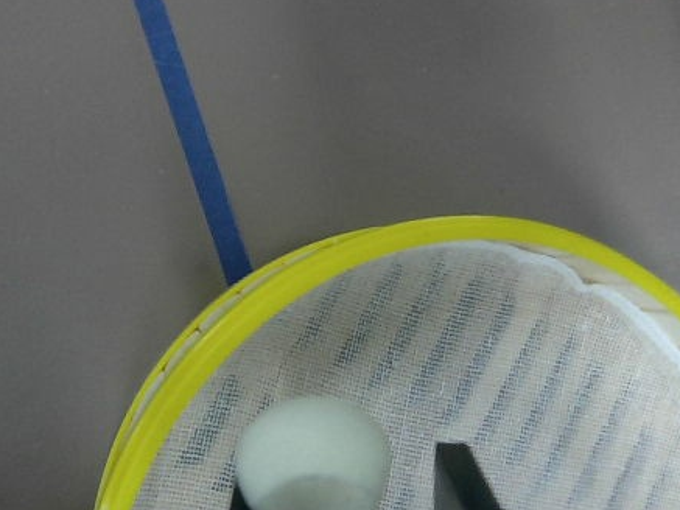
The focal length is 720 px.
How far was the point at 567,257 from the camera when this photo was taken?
0.23 metres

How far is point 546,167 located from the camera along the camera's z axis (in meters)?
0.28

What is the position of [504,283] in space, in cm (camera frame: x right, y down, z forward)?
(5.6, 1.0, 24.8)

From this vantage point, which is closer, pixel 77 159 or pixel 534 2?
pixel 77 159

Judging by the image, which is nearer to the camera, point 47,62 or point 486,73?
point 47,62

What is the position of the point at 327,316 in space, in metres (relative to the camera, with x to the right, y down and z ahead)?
(-0.004, 0.020, 0.239)

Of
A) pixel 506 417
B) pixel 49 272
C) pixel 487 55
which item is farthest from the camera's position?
pixel 487 55

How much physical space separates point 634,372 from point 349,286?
10.5 centimetres

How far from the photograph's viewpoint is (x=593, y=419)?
0.26 meters

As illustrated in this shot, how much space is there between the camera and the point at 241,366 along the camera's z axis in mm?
232

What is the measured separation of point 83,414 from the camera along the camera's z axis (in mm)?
239

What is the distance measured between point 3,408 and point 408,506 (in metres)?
0.14

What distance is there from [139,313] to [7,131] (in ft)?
0.25

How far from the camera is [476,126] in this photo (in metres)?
0.28

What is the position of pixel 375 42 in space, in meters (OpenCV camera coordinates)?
(0.013, -0.080, 0.268)

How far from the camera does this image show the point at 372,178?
0.27 meters

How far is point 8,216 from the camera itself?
234 mm

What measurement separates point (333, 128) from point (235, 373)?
0.10 metres

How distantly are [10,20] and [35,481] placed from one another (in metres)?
0.15

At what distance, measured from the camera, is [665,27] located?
0.985 ft

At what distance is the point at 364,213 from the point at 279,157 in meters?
0.04

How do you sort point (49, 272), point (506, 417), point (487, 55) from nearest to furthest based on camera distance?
point (49, 272), point (506, 417), point (487, 55)

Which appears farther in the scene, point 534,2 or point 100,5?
point 534,2
